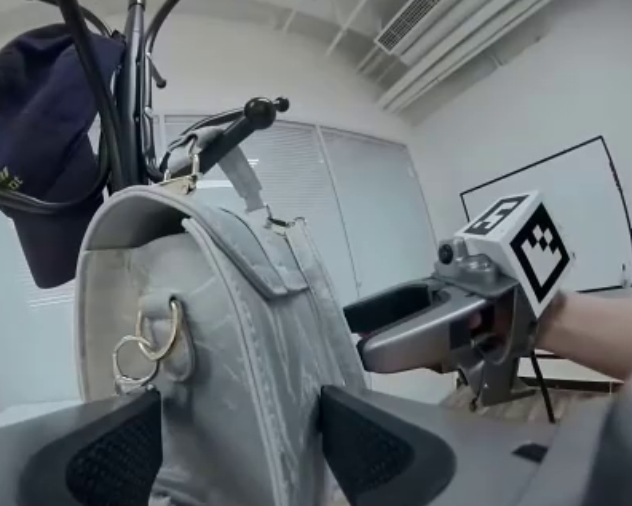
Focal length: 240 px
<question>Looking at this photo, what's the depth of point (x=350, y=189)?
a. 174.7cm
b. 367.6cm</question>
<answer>a.</answer>
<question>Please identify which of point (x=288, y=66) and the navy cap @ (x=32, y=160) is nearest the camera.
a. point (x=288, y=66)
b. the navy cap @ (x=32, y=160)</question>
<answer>b.</answer>
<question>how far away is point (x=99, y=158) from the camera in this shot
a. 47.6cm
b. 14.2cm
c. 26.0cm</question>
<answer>b.</answer>
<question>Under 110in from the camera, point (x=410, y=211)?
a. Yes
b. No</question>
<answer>a.</answer>
